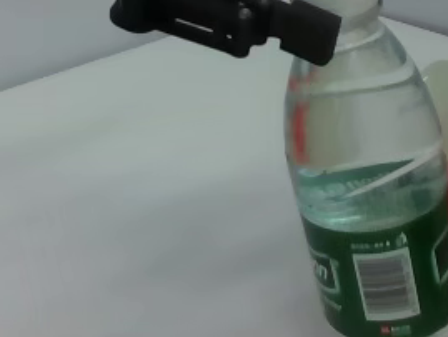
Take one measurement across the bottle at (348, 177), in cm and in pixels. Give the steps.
Real span: about 5.8 cm
Endpoints: (295, 188), (444, 160)
Span in pixels = sqrt((444 - 295)^2 + (188 - 160)^2) = 152 px
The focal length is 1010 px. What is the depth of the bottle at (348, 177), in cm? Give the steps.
Depth = focal length * real span / span in pixels = 1010 * 5.8 / 152 = 38.5 cm
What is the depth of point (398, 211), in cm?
37.9
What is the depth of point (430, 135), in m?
0.384
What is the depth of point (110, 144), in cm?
73.0
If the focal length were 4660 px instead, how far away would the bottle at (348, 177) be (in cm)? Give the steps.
Depth = focal length * real span / span in pixels = 4660 * 5.8 / 152 = 177.8 cm
